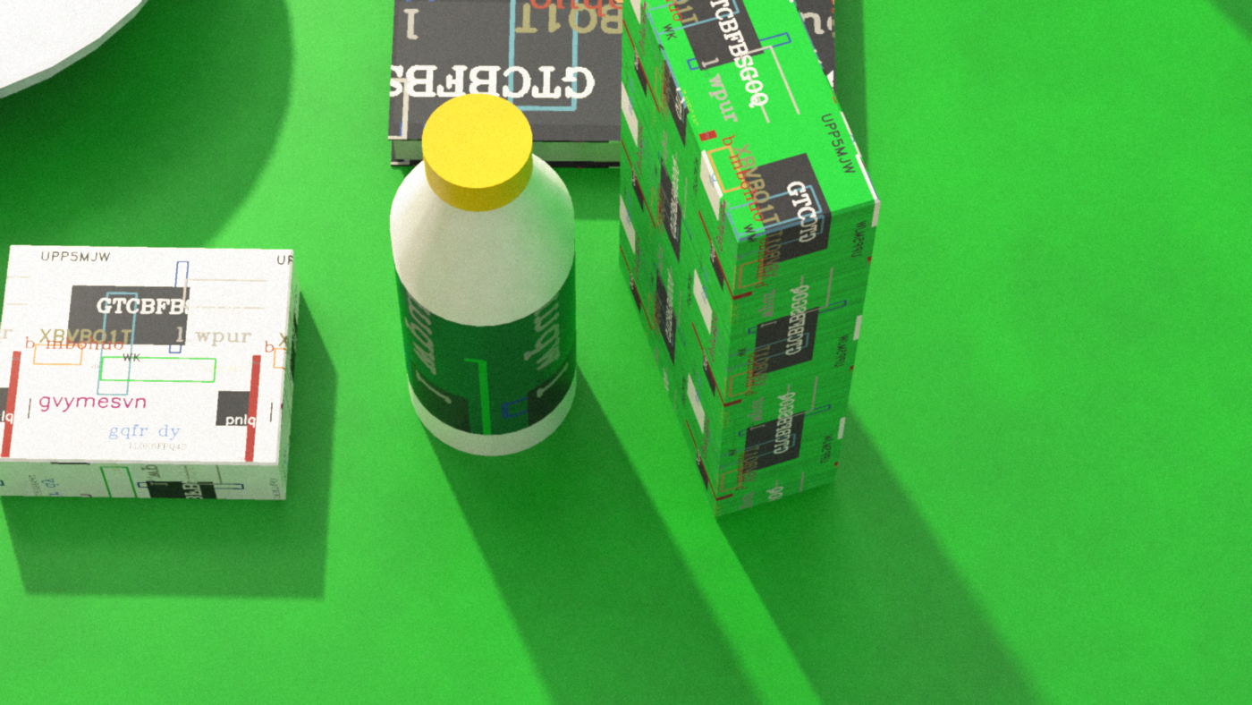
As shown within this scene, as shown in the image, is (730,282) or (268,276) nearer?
(730,282)

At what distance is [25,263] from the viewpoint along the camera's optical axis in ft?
3.160

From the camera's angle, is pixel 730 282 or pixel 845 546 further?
pixel 845 546

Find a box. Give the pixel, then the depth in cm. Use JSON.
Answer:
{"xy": [743, 238], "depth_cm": 80.0}

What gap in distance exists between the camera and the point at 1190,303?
990mm

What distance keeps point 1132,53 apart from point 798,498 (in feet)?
0.654

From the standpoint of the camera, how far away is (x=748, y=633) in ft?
3.076

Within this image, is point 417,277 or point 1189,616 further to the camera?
point 1189,616

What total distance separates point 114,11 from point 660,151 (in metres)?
0.232

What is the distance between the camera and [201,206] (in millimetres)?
1003

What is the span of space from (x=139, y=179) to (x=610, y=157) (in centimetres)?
15.3

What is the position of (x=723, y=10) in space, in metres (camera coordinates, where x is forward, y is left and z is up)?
(0.832, -0.026, 0.091)

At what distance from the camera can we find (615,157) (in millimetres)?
1009

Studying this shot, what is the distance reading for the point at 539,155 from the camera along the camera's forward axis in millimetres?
1008

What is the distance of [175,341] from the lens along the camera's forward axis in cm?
95.1

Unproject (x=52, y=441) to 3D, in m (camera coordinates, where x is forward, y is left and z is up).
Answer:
(0.935, 0.172, -0.027)

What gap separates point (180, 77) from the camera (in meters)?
1.026

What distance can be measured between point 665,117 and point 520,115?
0.131 feet
